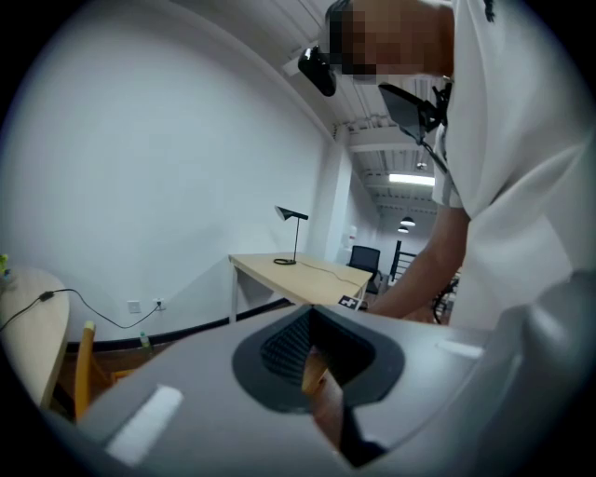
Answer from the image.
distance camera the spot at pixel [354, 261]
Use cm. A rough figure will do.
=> Roughly 180 cm.
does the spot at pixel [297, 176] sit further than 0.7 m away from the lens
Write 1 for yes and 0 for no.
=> 1
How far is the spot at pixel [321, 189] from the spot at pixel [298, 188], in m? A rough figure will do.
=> It comes to 0.45 m.
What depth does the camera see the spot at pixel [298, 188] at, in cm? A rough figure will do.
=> 142 cm from the camera.
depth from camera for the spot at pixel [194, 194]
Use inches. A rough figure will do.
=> It's about 29 in away.
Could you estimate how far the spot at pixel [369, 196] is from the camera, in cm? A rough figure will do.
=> About 344 cm.
